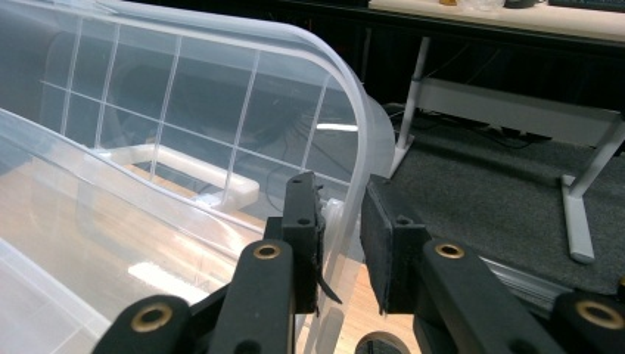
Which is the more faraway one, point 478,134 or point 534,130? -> Point 478,134.
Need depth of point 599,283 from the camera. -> ~3.5 ft.
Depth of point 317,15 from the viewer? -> ~2.9 ft.
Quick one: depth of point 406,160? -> ~5.1 ft.
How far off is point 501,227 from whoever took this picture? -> ~4.1 ft.
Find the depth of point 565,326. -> ~0.2 ft.
